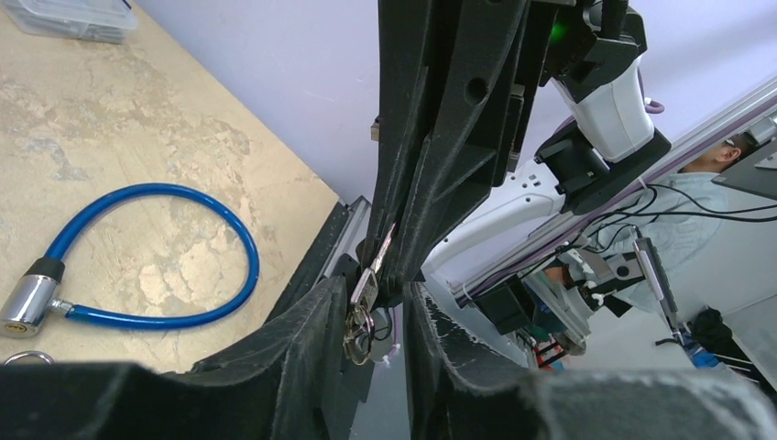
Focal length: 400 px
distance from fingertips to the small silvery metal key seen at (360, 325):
16 millimetres.
